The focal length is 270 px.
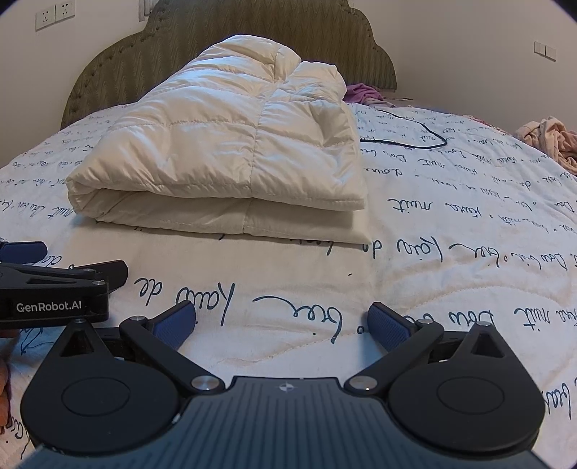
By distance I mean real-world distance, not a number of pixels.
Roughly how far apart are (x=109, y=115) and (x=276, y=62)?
1.969 feet

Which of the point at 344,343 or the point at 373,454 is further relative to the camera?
the point at 344,343

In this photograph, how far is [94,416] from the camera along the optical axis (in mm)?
36

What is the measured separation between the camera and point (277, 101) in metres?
0.216

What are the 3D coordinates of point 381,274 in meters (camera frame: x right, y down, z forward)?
(0.063, 0.022, 0.168)

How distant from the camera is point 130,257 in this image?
175 mm

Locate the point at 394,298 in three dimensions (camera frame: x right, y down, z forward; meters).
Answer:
(0.067, 0.035, 0.153)

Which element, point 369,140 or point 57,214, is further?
point 369,140

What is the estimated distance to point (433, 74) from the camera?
4.935ft

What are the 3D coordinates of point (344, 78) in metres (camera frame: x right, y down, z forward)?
(0.369, -1.019, 1.435)

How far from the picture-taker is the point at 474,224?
21.1 centimetres

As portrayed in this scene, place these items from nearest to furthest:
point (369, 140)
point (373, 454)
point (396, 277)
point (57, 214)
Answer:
point (373, 454)
point (396, 277)
point (57, 214)
point (369, 140)

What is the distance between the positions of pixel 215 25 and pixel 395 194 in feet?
3.704

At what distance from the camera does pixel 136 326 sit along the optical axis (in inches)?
3.10

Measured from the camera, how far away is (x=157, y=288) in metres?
0.157

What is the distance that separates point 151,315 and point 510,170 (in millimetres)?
541

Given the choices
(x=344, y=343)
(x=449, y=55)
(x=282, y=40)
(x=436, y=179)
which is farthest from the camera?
(x=449, y=55)

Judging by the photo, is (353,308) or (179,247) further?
(179,247)

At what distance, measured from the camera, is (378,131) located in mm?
436

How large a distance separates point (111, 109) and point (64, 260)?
2.426 ft

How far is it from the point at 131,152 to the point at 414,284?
8.64 inches

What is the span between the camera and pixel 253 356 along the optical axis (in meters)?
0.125

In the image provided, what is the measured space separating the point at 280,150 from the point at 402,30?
2.255 meters
